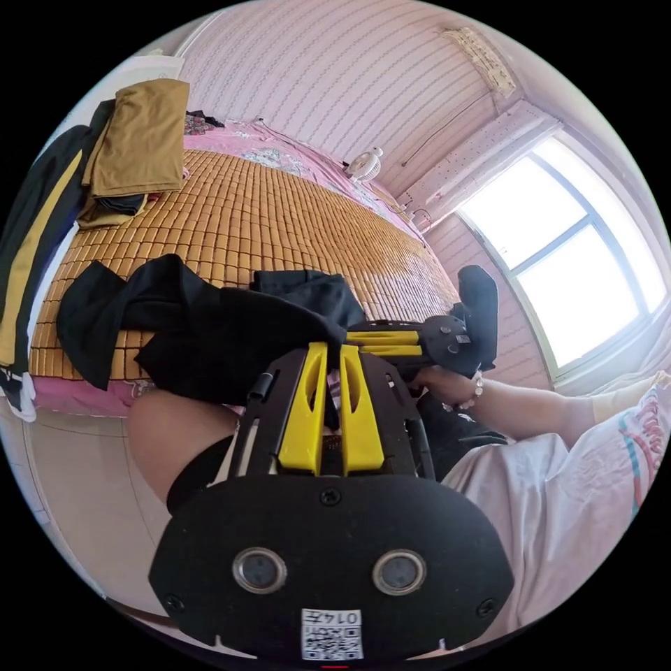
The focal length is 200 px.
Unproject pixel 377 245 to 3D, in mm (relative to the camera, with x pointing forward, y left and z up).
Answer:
(753, -168, 398)

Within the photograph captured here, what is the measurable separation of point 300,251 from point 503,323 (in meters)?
1.796

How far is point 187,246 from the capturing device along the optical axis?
0.278 metres

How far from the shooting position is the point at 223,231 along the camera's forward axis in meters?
0.338

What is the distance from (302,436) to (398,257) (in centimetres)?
92.2

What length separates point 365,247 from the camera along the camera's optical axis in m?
0.675

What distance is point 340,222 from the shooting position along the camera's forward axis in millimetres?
664

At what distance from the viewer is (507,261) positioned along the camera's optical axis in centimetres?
142.1

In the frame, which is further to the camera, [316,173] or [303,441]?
[316,173]

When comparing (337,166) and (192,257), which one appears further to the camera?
(337,166)

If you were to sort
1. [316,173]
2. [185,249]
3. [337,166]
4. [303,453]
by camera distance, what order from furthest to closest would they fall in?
[337,166]
[316,173]
[185,249]
[303,453]

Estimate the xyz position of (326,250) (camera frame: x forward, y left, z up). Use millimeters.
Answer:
(520, 30, 255)

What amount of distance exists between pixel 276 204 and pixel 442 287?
100.4 cm

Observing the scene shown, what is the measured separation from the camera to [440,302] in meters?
0.901

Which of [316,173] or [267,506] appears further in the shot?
[316,173]

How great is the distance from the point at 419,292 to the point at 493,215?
6.021 feet

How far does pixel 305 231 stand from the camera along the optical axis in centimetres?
50.8

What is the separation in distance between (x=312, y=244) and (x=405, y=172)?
88.88 inches

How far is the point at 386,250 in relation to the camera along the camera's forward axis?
0.786m

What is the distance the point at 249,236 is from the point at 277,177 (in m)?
0.469

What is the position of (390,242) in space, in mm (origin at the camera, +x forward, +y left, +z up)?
(874, -259, 485)

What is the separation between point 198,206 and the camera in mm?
326

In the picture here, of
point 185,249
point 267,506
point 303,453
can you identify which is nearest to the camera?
point 267,506
